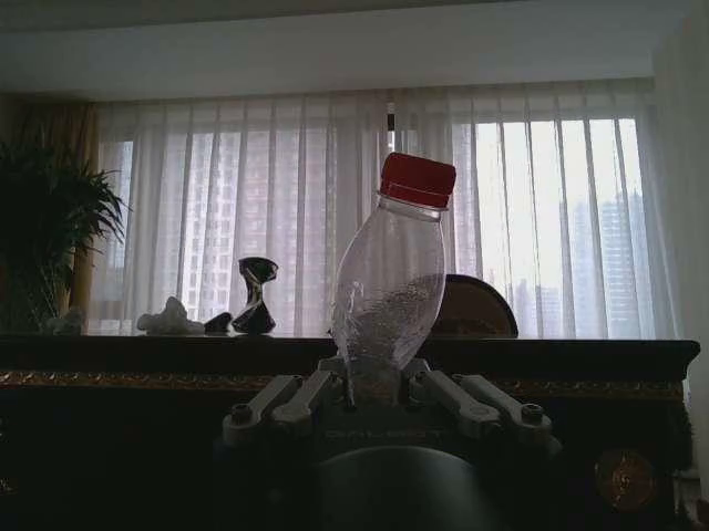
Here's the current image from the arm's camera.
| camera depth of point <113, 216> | 93.5 in |
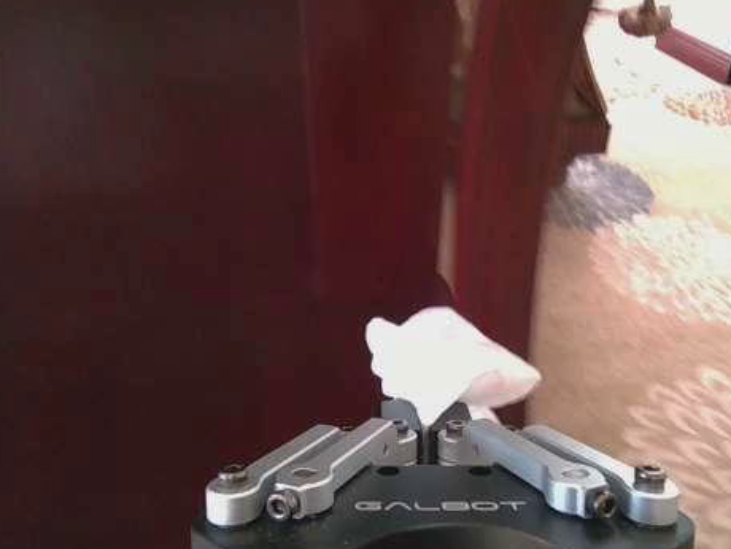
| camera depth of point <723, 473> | 30.2 in |
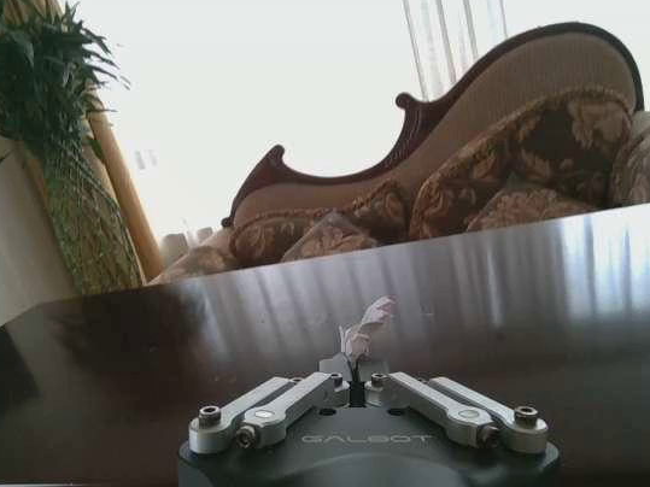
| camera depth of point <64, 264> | 115.8 in |
